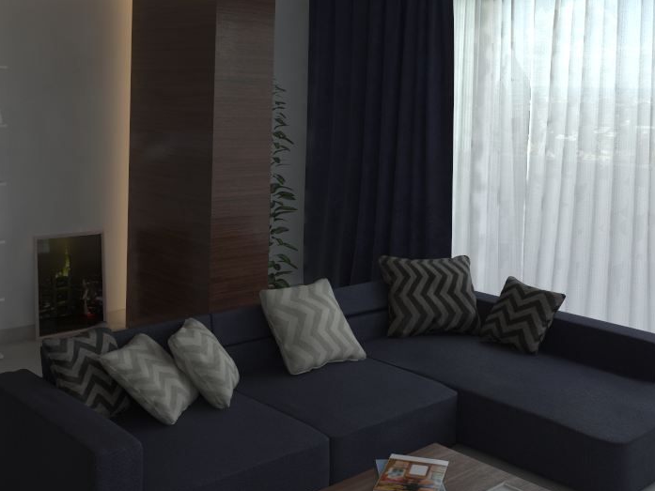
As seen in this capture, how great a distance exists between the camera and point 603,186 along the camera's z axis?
506 centimetres

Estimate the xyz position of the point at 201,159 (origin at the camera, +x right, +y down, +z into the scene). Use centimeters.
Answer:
(-79, -55, 528)

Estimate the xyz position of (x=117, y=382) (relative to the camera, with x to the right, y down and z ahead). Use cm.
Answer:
(-85, 55, 359)

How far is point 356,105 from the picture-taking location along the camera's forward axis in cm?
649

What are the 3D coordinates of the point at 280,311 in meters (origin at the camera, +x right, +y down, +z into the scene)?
(-0.23, 0.33, 4.30)

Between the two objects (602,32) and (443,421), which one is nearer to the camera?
(443,421)

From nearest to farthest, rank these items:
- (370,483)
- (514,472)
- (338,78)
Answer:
(370,483)
(514,472)
(338,78)

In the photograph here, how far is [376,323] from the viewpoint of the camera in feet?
16.2

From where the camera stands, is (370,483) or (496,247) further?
(496,247)

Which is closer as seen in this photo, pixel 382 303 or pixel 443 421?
pixel 443 421

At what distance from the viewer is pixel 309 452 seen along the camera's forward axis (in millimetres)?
3476

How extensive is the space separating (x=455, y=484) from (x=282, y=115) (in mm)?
3705

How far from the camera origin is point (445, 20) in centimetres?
574

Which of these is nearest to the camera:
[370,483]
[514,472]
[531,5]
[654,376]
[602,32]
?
[370,483]

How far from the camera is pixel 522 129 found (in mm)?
5444

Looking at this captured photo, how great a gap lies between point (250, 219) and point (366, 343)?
120 cm

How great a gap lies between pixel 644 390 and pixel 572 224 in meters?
1.38

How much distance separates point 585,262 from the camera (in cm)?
522

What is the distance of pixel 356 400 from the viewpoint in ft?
12.8

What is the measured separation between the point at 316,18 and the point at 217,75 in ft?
6.48

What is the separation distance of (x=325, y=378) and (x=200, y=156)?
1.83 metres

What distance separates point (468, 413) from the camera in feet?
13.5

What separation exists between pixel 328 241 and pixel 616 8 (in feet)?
10.00
